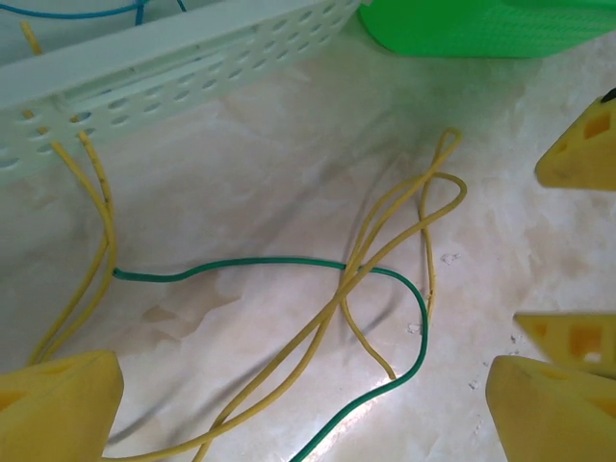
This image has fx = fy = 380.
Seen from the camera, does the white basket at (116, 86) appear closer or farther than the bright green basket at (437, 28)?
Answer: Closer.
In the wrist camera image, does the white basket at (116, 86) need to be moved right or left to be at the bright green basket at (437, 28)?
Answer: Right.
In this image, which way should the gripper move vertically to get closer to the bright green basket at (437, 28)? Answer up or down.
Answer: Up.
